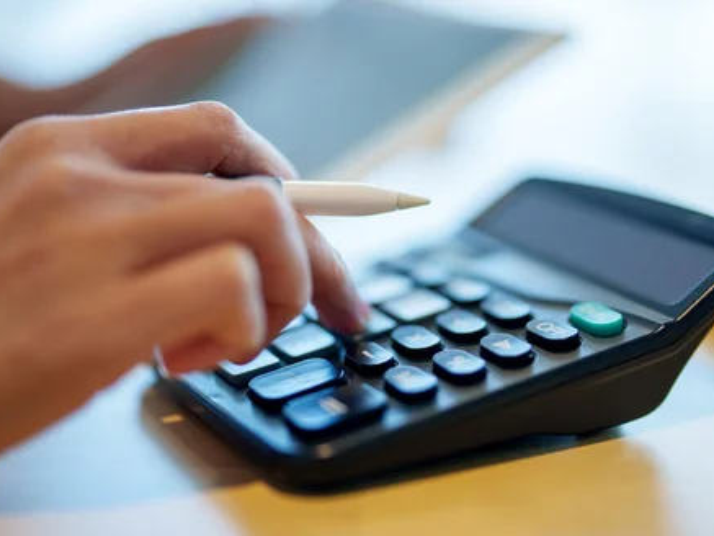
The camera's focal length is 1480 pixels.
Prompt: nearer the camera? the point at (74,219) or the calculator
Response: The point at (74,219).

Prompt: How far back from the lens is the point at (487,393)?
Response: 0.411 m.

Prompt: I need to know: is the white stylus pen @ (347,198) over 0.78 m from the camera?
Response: No.

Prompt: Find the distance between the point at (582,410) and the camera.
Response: 0.424 m.

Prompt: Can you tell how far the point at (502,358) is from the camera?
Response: 0.422 m.

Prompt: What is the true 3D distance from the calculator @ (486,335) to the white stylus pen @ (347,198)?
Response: 0.059 m.

